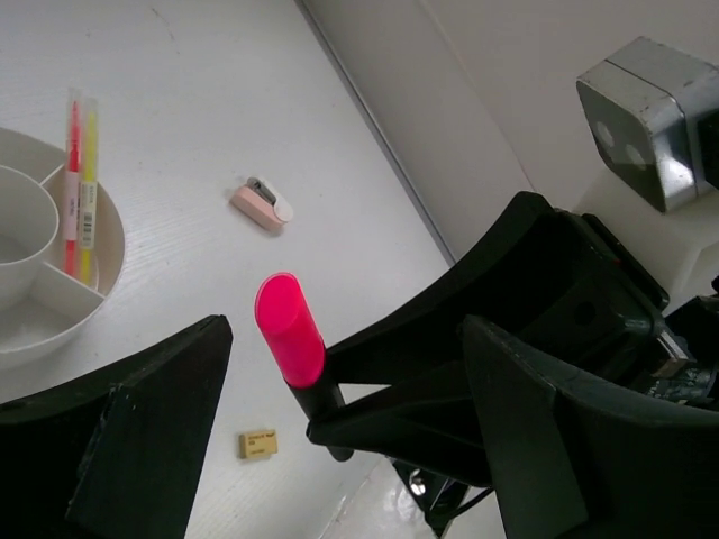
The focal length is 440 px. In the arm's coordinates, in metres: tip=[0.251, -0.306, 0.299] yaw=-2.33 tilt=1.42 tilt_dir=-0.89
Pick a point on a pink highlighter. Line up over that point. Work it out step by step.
Pink highlighter: pixel (283, 314)
Spot straight below the gripper: (122, 428)
Error right in the image ≈ -0.021 m, after correcting for the viewing angle (in raw pixels, the point is right of the landing spot)
Error up in the image ≈ -0.001 m
Image right, in the arm's axes = (cos(yaw), sin(yaw)) = (cos(-2.33), sin(-2.33)) = (-0.688, -0.725)
Image up, in the arm's axes = (-sin(yaw), cos(yaw)) = (0.725, -0.688)
Move = error right · image right + error up · image up = -0.021 · (-0.688, -0.725) + (-0.001) · (0.725, -0.688) = (0.014, 0.016) m
Goal = tip + move = (0.251, -0.306) + (0.014, 0.016) = (0.265, -0.290) m
Length of the move = √(0.014² + 0.016²) = 0.021 m
Already lined up (within 0.02 m)? 0.021 ≥ 0.02, so no
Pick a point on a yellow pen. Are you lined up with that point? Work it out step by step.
Yellow pen: pixel (88, 185)
Spot straight below the gripper: (122, 428)
Error right in the image ≈ -0.079 m
Error up in the image ≈ 0.140 m
Image right, in the arm's axes = (cos(yaw), sin(yaw)) = (cos(-2.33), sin(-2.33)) = (-0.688, -0.725)
Image up, in the arm's axes = (-sin(yaw), cos(yaw)) = (0.725, -0.688)
Move = error right · image right + error up · image up = -0.079 · (-0.688, -0.725) + 0.140 · (0.725, -0.688) = (0.156, -0.039) m
Goal = tip + move = (0.251, -0.306) + (0.156, -0.039) = (0.407, -0.345) m
Length of the move = √(0.156² + (-0.039)²) = 0.161 m
Lined up (within 0.02 m)? 0.161 ≥ 0.02, so no
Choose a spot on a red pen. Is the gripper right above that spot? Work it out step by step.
Red pen: pixel (71, 202)
Spot straight below the gripper: (122, 428)
Error right in the image ≈ -0.084 m
Error up in the image ≈ 0.130 m
Image right, in the arm's axes = (cos(yaw), sin(yaw)) = (cos(-2.33), sin(-2.33)) = (-0.688, -0.725)
Image up, in the arm's axes = (-sin(yaw), cos(yaw)) = (0.725, -0.688)
Move = error right · image right + error up · image up = -0.084 · (-0.688, -0.725) + 0.130 · (0.725, -0.688) = (0.152, -0.029) m
Goal = tip + move = (0.251, -0.306) + (0.152, -0.029) = (0.403, -0.335) m
Length of the move = √(0.152² + (-0.029)²) = 0.155 m
Lined up (within 0.02 m)? 0.155 ≥ 0.02, so no
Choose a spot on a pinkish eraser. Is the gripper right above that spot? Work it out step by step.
Pinkish eraser: pixel (245, 199)
Spot straight below the gripper: (122, 428)
Error right in the image ≈ 0.062 m
Error up in the image ≈ 0.240 m
Image right, in the arm's axes = (cos(yaw), sin(yaw)) = (cos(-2.33), sin(-2.33)) = (-0.688, -0.725)
Image up, in the arm's axes = (-sin(yaw), cos(yaw)) = (0.725, -0.688)
Move = error right · image right + error up · image up = 0.062 · (-0.688, -0.725) + 0.240 · (0.725, -0.688) = (0.131, -0.210) m
Goal = tip + move = (0.251, -0.306) + (0.131, -0.210) = (0.382, -0.516) m
Length of the move = √(0.131² + (-0.210)²) = 0.248 m
Lined up (within 0.02 m)? 0.248 ≥ 0.02, so no
